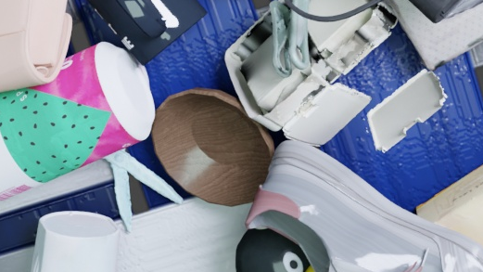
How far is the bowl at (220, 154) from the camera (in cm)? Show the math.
Endpoints: (153, 145), (274, 145)
Actual size ≈ 10.5 cm
Apparent size = 274 − 153 = 121 px
Focal length ≈ 850 px
Distance = focal length × actual size / apparent size = 850 × 10.5 / 121 = 73.8 cm
